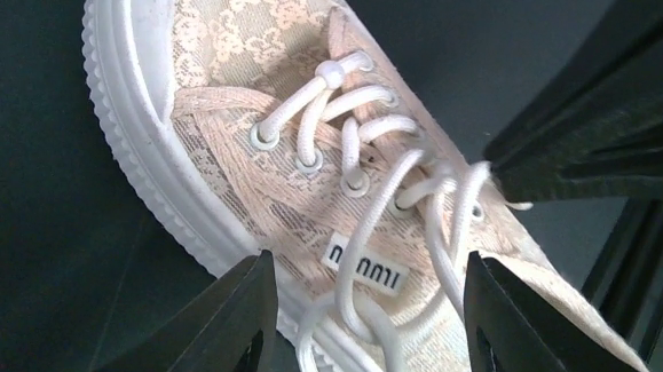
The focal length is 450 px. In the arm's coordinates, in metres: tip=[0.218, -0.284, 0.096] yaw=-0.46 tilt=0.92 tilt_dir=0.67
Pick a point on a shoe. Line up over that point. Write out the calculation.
Shoe: at (260, 121)
Spot straight below the gripper: (301, 283)
Gap right in the image ≈ -0.016 m
Gap up in the image ≈ 0.047 m
Image right, in the arm's axes = (cos(yaw), sin(yaw)) = (cos(-0.46), sin(-0.46)) = (0.896, -0.444)
Image up, in the arm's axes = (-sin(yaw), cos(yaw)) = (0.444, 0.896)
Move = gap right × image right + gap up × image up = -0.016 × (0.896, -0.444) + 0.047 × (0.444, 0.896) = (0.007, 0.049) m
Target = tip + move = (0.218, -0.284) + (0.007, 0.049) = (0.225, -0.235) m
Distance to move = √(0.007² + 0.049²) = 0.049 m
Lined up to begin with (within 0.02 m)? 0.049 ≥ 0.02, so no
